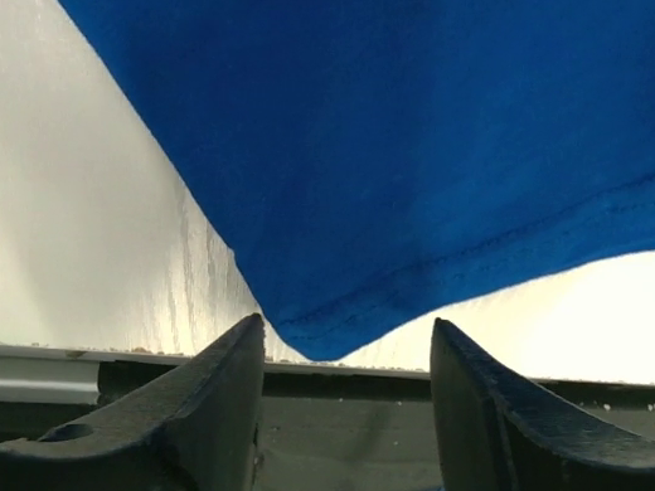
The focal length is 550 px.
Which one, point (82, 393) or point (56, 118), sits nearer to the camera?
point (56, 118)

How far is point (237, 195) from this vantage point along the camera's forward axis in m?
0.130

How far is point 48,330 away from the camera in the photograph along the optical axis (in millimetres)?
158

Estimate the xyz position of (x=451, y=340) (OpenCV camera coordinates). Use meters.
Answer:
(0.028, 0.022, 0.123)

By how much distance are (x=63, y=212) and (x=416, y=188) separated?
84mm

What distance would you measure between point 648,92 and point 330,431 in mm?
147

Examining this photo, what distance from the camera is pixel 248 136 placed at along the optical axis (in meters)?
0.120

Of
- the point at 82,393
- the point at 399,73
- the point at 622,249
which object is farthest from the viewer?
the point at 82,393

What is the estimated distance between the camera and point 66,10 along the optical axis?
0.102 m

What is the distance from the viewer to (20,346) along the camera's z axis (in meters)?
0.164

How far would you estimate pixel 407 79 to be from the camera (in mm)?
113

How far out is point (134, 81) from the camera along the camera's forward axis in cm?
11.0

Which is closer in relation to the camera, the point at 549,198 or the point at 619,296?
the point at 549,198

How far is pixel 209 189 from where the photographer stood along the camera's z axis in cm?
12.8

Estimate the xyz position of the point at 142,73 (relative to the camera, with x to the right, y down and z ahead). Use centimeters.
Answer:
(-3.6, -3.4, 10.9)

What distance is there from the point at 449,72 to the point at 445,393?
0.227 ft

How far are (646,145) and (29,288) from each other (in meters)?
0.159

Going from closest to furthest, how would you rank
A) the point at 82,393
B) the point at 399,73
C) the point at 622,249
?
the point at 399,73, the point at 622,249, the point at 82,393

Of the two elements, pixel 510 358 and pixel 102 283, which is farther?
pixel 510 358

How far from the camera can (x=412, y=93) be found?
11.5 cm

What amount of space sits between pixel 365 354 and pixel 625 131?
9.7 cm

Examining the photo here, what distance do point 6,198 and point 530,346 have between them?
0.154m

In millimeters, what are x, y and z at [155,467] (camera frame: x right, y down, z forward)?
(-20, 26, 63)
